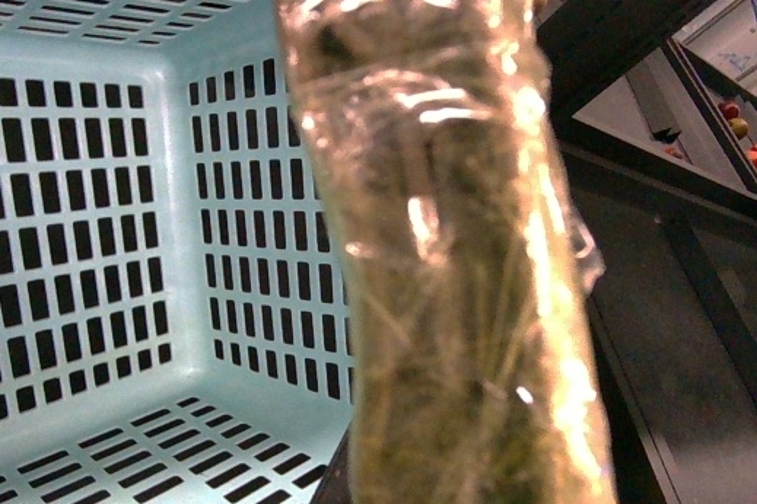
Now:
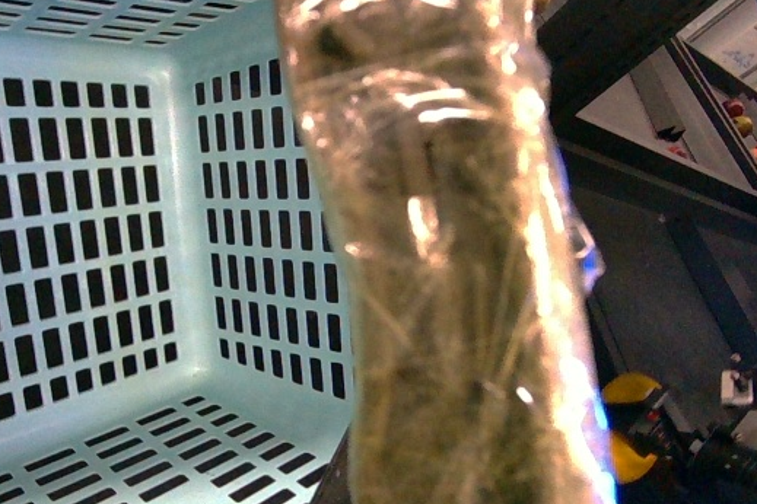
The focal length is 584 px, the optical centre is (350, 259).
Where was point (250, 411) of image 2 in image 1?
[244, 412]
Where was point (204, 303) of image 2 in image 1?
[199, 304]
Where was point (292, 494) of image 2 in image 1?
[287, 495]
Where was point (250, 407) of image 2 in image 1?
[244, 407]
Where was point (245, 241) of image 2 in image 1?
[240, 241]
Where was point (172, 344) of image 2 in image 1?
[167, 345]
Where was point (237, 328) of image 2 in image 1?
[231, 329]
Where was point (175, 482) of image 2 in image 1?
[170, 484]
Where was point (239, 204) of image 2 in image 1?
[234, 205]
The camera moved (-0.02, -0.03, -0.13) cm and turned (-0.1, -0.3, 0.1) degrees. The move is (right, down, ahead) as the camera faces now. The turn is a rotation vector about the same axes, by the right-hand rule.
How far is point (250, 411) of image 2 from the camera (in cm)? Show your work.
Match in image 1: (244, 412)
Lens distortion: small
Corrected for the turn = (244, 412) rotated by (0.1, 0.3, -0.1) degrees = (247, 411)
Parallax in x = 247 - 250 = -3 px, too small to triangulate
Depth by eye ≈ 34.8 cm
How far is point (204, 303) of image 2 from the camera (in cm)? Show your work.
Match in image 1: (199, 304)
Lens distortion: small
Corrected for the turn = (199, 304) rotated by (0.1, 0.3, -0.1) degrees = (202, 303)
Parallax in x = 202 - 204 = -2 px, too small to triangulate
Depth by eye ≈ 37.9 cm
